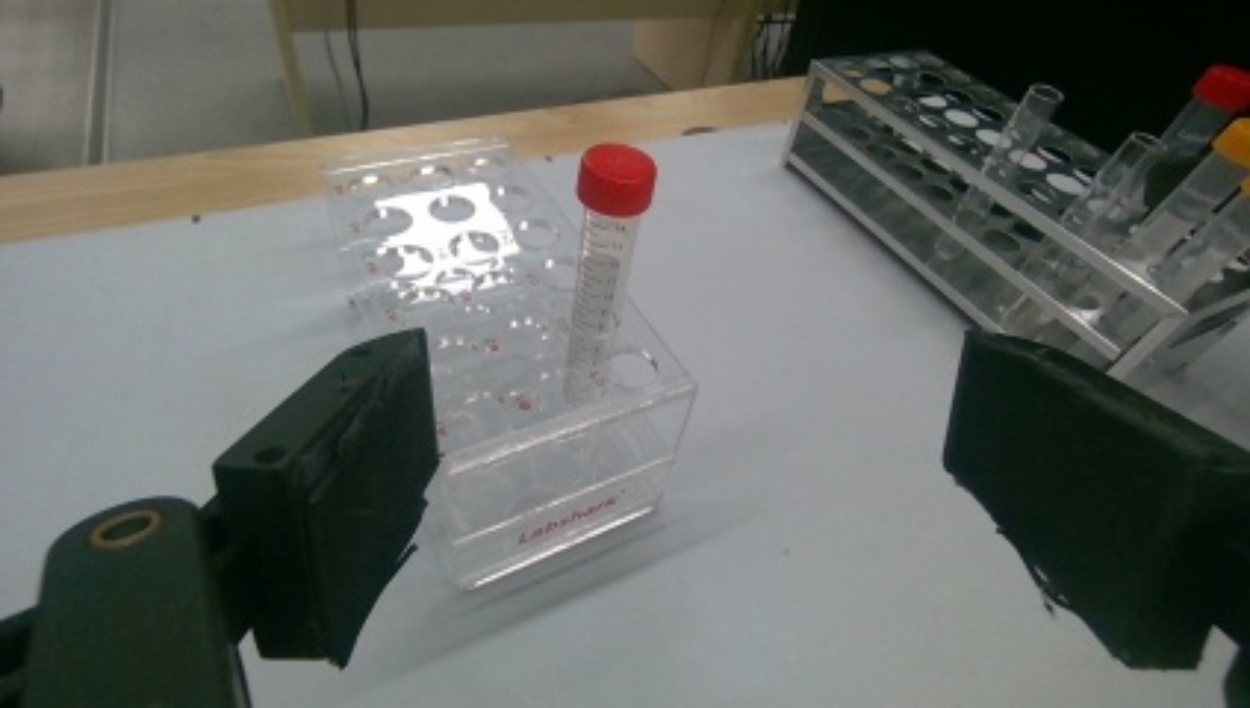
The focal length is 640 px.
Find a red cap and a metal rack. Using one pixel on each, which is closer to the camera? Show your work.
Red cap: pixel (617, 169), depth ≈ 17.0 cm
Metal rack: pixel (891, 146), depth ≈ 39.0 cm
Comparison: 17.0 < 39.0
Closer: red cap
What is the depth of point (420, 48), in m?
2.104
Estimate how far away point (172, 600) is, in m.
0.051
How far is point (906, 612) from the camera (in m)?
0.229
